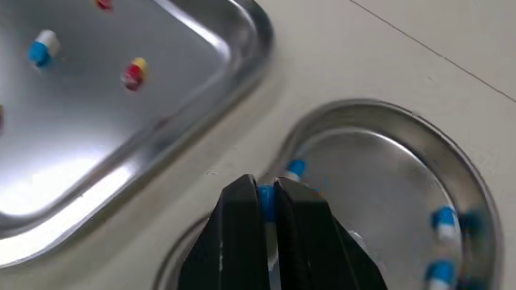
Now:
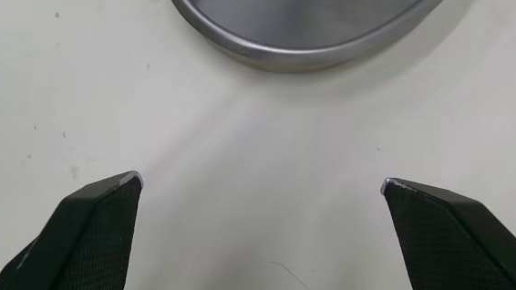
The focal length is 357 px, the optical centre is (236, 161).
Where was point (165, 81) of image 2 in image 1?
out of view
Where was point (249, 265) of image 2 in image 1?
out of view
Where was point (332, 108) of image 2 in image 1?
out of view
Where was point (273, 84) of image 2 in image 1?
out of view
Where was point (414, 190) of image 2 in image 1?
on the gripper
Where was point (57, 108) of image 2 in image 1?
out of view
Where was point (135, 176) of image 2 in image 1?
on the gripper
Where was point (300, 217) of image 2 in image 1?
out of view
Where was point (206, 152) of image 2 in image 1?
out of view
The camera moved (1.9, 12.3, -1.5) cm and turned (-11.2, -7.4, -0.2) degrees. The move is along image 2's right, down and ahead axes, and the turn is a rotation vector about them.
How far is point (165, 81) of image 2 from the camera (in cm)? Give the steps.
In image 1: out of view, so can't triangulate
Depth ≈ 17.0 cm
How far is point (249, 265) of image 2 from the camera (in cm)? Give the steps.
In image 1: out of view, so can't triangulate
Depth ≈ 14.1 cm
